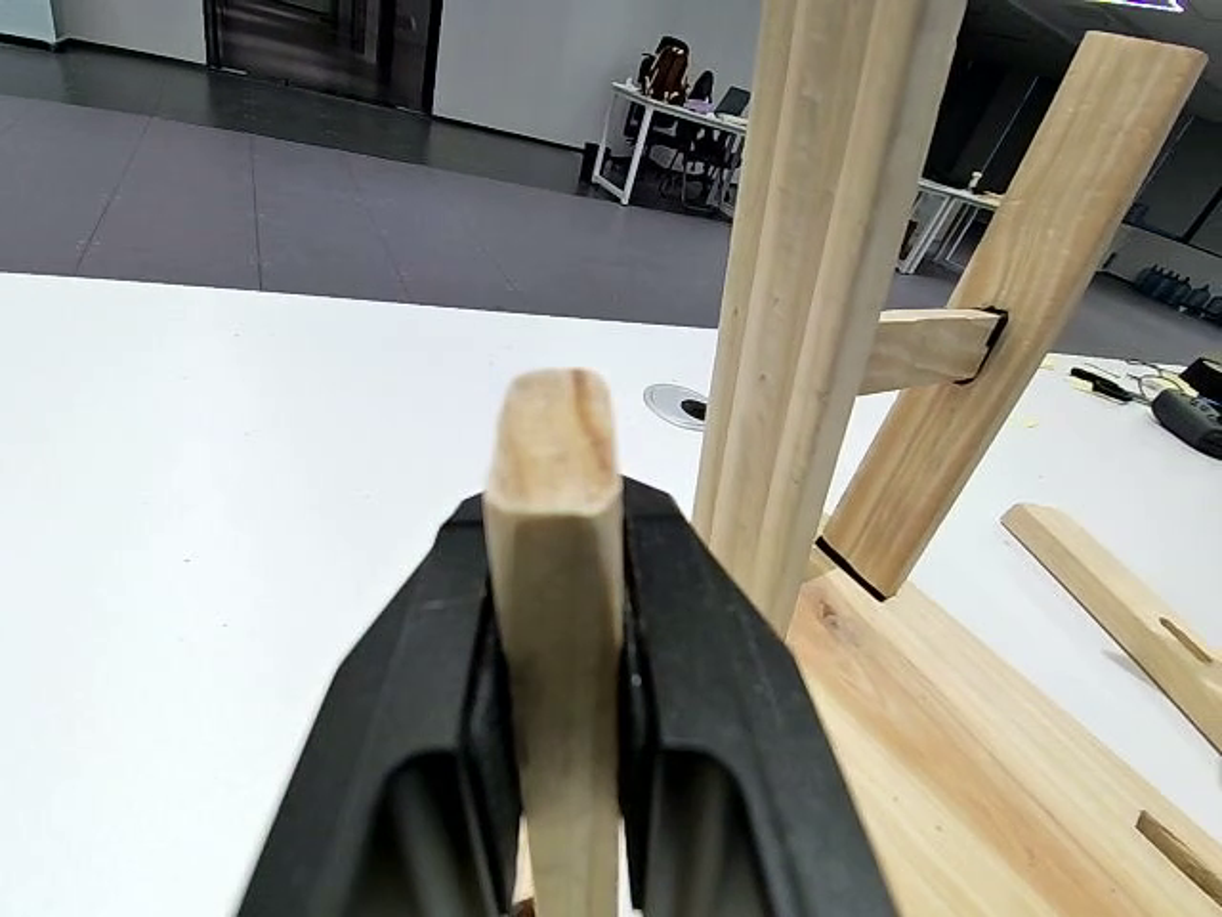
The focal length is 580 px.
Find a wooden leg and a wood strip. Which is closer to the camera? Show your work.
Wooden leg: at (842, 142), depth ≈ 11.8 cm
Wood strip: at (1117, 104), depth ≈ 19.1 cm
Compare the depths: 11.8 < 19.1
Closer to the camera: wooden leg
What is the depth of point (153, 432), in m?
0.258
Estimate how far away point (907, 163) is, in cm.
11.7
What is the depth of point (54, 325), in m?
0.300
